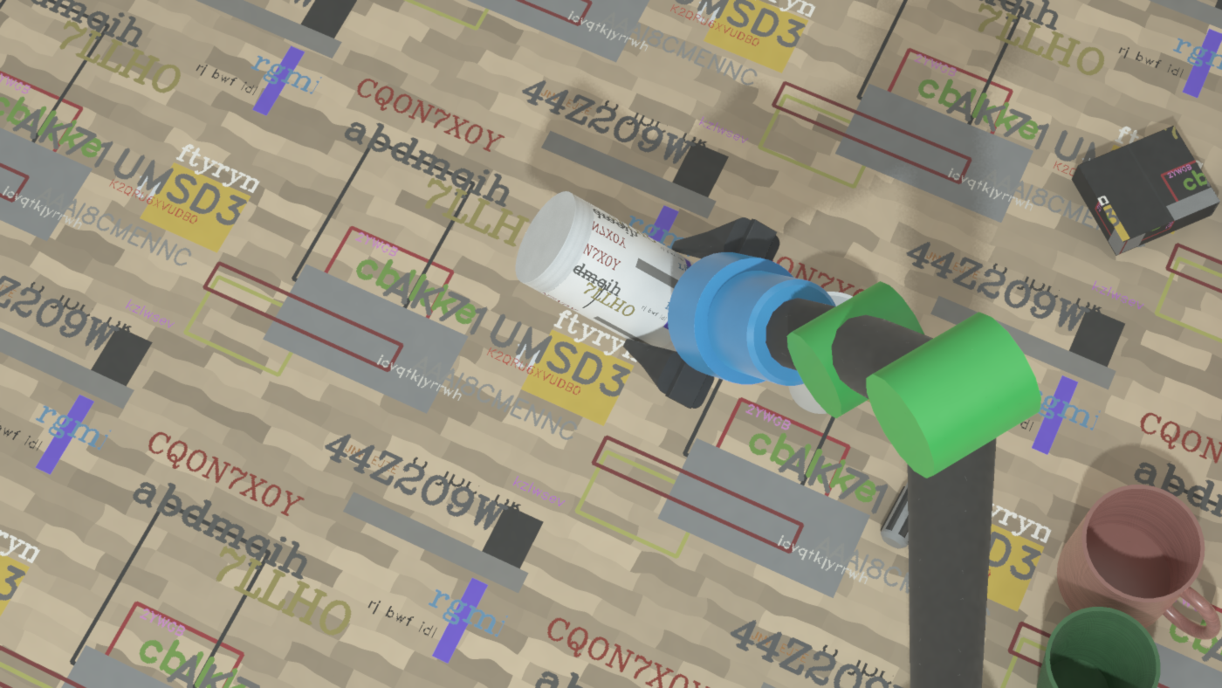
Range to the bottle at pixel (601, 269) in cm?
About 136 centimeters from the camera.
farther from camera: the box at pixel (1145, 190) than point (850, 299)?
Yes
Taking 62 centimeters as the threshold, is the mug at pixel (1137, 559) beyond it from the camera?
Yes
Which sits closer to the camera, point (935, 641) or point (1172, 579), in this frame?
Point (935, 641), I think.
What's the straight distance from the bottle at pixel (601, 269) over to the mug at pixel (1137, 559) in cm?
It comes to 48 centimeters.
